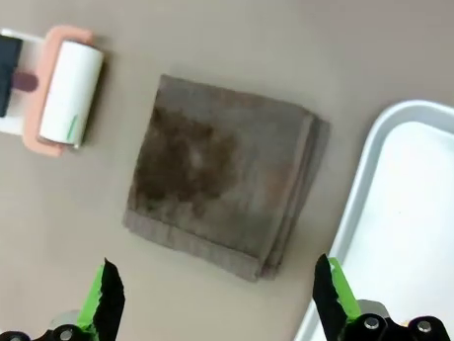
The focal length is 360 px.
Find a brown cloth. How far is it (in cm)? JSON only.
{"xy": [228, 159], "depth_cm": 33.2}
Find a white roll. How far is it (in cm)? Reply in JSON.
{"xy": [77, 70], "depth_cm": 34.4}
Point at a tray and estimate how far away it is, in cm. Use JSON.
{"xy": [430, 223], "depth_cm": 27.2}
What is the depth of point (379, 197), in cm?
28.8
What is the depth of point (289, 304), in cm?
31.6
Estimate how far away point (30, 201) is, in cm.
43.2
